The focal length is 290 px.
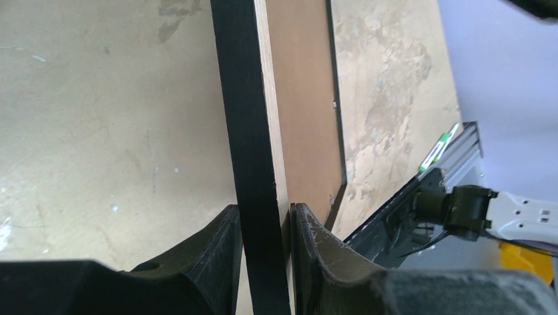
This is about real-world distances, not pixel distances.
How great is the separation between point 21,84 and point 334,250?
304mm

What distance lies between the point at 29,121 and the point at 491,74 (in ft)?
2.573

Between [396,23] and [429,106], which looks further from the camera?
[429,106]

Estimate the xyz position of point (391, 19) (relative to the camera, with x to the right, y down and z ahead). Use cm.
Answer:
(20.3, -24.9, 51.4)

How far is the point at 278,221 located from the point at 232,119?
1.86 inches

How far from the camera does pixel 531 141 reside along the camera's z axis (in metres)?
0.613

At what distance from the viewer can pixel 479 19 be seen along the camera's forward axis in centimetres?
57.6

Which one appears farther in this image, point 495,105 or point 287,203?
point 495,105

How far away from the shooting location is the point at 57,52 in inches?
10.30

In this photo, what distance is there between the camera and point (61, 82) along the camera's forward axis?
264 mm

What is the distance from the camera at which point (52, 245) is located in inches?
10.41

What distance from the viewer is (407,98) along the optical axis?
0.549m

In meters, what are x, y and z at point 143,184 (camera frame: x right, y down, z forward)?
(-0.143, 0.029, 0.304)

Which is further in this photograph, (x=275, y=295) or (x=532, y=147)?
(x=532, y=147)

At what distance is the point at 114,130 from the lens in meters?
0.288

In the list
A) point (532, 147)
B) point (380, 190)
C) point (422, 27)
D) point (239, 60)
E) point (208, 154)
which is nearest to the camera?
point (239, 60)

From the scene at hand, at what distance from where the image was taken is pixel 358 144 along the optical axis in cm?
48.0

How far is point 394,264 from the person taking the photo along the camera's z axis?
0.535 meters

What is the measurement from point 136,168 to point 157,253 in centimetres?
9.7

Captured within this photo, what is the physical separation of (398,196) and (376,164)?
9.0cm

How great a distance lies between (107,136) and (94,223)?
0.283 ft

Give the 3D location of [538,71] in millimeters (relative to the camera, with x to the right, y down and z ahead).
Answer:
(504, -167, 544)

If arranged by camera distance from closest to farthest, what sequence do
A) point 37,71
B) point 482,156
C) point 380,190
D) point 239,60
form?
point 239,60
point 37,71
point 380,190
point 482,156
